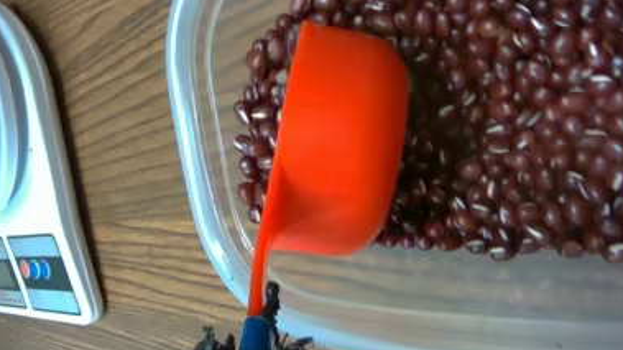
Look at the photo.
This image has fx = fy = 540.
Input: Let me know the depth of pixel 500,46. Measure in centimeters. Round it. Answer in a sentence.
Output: The camera is 15 centimetres from pixel 500,46.
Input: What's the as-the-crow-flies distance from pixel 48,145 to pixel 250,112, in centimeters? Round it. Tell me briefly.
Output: approx 20 centimetres
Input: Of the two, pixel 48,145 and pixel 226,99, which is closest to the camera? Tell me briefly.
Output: Pixel 226,99.
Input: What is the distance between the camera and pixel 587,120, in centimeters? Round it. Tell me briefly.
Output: Maybe 14 centimetres.
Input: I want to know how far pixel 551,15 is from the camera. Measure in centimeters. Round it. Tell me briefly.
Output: Roughly 14 centimetres from the viewpoint.
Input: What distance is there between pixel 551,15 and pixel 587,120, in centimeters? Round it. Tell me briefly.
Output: Around 3 centimetres.
